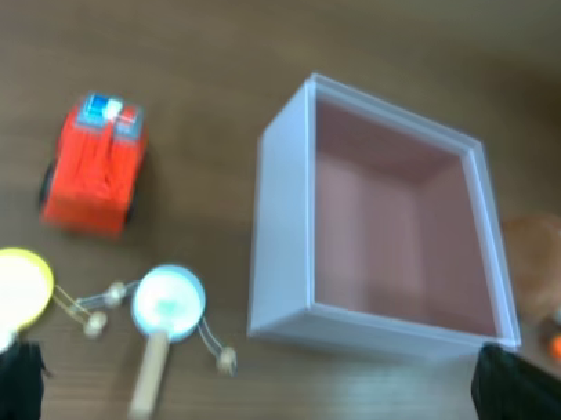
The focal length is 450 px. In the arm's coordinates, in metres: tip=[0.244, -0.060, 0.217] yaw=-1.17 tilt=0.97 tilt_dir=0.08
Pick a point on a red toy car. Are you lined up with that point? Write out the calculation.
Red toy car: pixel (86, 196)
Where the gripper would land if lowered vertically: (106, 398)
Offset right in the image ≈ -0.037 m
Offset up in the image ≈ 0.108 m
Image right, in the arm's axes = (cos(yaw), sin(yaw)) = (cos(-1.17), sin(-1.17)) = (0.390, -0.921)
Image up, in the arm's axes = (-sin(yaw), cos(yaw)) = (0.921, 0.390)
Move = offset right × image right + offset up × image up = -0.037 × (0.390, -0.921) + 0.108 × (0.921, 0.390) = (0.085, 0.076) m
Target = tip + move = (0.244, -0.060) + (0.085, 0.076) = (0.329, 0.016) m
Length of the move = √(0.085² + 0.076²) = 0.114 m
Lined up (within 0.02 m)? 0.114 ≥ 0.02, so no
